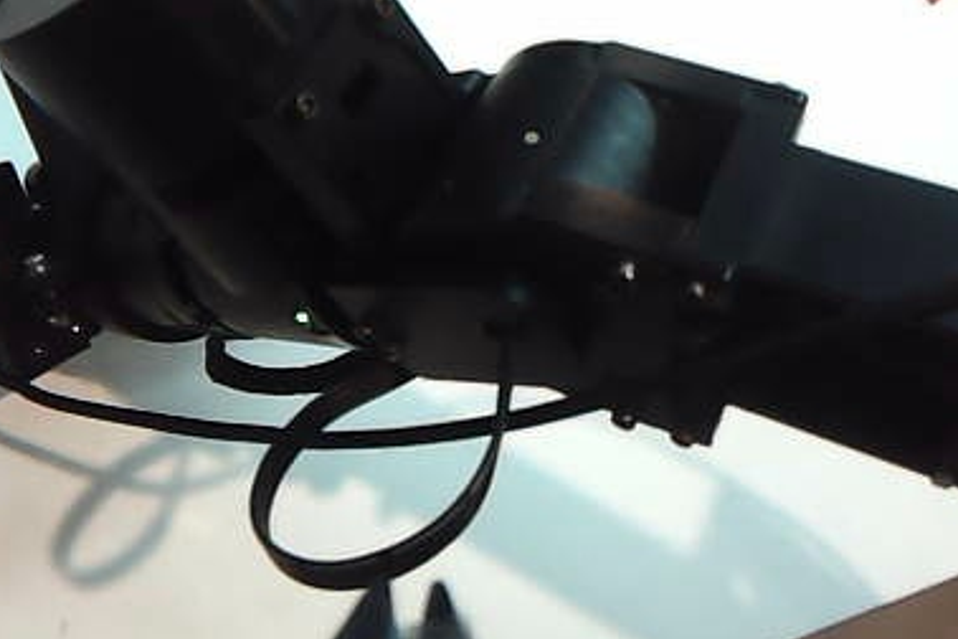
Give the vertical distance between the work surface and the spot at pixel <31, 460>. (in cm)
~0.0 cm
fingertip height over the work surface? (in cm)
~32.5 cm
